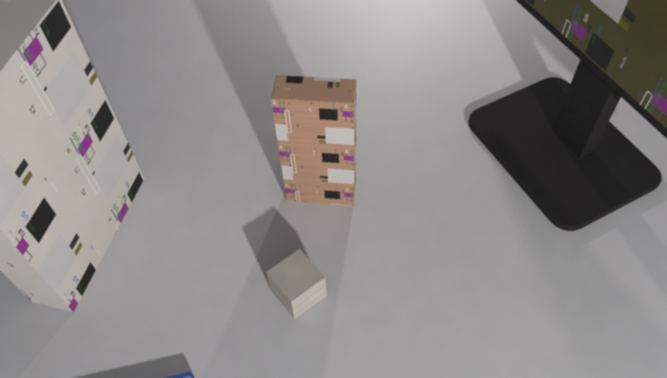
**Question:** what is distance of the point at (304,176) to the camera
[A] 0.763 meters
[B] 0.527 meters
[C] 0.363 meters
[D] 1.106 meters
**Answer:** A

**Question:** what is distance of the point at (62,239) to the camera
[A] 0.680 meters
[B] 1.456 meters
[C] 0.317 meters
[D] 3.119 meters
**Answer:** A

**Question:** what is distance of the monitor at pixel (571,140) to the camera
[A] 1.200 meters
[B] 0.570 meters
[C] 0.827 meters
[D] 0.393 meters
**Answer:** C

**Question:** what is distance of the cube at pixel (296,283) to the camera
[A] 1.175 meters
[B] 0.693 meters
[C] 1.992 meters
**Answer:** B

**Question:** what is distance of the box at pixel (316,138) to the camera
[A] 0.430 meters
[B] 0.264 meters
[C] 0.163 meters
[D] 0.700 meters
**Answer:** D

**Question:** what is distance of the point at (5,287) to the camera
[A] 0.312 meters
[B] 0.752 meters
[C] 0.484 meters
**Answer:** B

**Question:** Depth reading at the point at (101,169)?
[A] 0.728 meters
[B] 1.367 meters
[C] 2.565 meters
**Answer:** A

